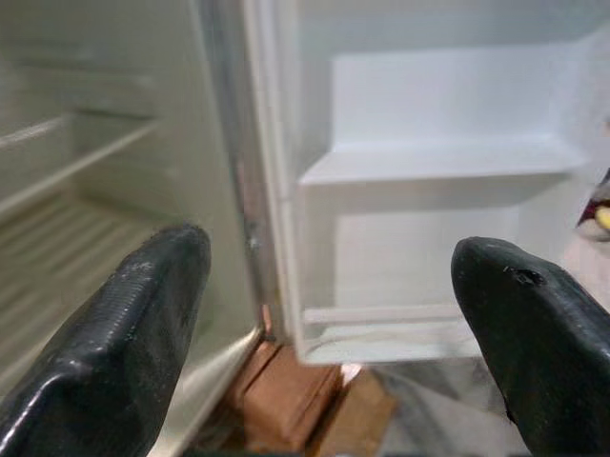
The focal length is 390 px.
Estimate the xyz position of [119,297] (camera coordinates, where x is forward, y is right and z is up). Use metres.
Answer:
(0.063, -0.031, -0.011)

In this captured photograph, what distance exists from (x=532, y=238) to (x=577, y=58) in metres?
0.225

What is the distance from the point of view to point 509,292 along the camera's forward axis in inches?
3.00

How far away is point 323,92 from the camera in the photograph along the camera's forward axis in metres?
0.419

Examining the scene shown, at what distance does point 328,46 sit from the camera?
391 millimetres

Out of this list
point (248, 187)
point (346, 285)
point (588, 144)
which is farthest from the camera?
point (346, 285)

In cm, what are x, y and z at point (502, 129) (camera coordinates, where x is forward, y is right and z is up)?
(44.3, 22.7, 11.4)

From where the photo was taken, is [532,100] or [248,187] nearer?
[532,100]

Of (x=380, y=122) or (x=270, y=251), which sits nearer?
(x=380, y=122)

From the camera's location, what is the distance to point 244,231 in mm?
566

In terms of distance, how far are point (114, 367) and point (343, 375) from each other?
2.782 feet

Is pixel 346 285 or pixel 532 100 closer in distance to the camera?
pixel 532 100

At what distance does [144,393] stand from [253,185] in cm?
45.2

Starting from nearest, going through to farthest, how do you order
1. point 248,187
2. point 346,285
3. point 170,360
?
point 170,360 < point 248,187 < point 346,285

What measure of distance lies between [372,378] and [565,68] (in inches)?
27.46

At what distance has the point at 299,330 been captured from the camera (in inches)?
22.33

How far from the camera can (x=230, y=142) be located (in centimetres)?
47.8

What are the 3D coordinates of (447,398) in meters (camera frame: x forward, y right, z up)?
(0.866, 0.317, -0.386)

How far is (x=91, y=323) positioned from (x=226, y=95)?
1.376ft

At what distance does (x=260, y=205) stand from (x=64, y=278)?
26.7 centimetres

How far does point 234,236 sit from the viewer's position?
1.886 ft

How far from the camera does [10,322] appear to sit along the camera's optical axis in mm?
438

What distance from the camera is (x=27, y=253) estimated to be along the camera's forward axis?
1.716ft
